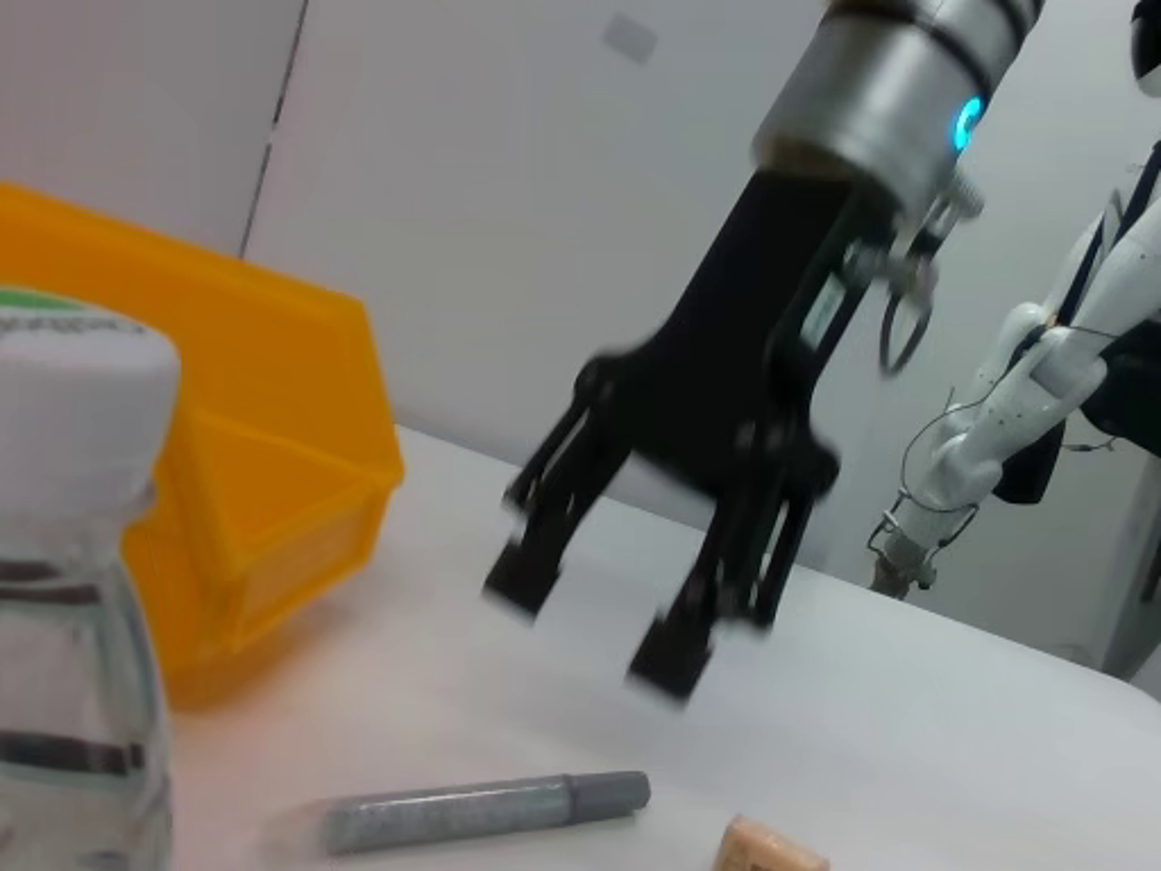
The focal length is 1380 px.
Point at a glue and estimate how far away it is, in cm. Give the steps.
Location: (479, 810)
Opposite edges: (264, 836), (649, 793)
Apparent size = √((649 − 264)² + (836 − 793)²) = 387 px
True size ≈ 12.3 cm
Depth = focal length × true size ÷ apparent size = 1380 × 12.3 ÷ 387 = 43.9 cm
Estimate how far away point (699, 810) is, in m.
0.478
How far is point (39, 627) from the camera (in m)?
0.153
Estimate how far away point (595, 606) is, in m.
0.639
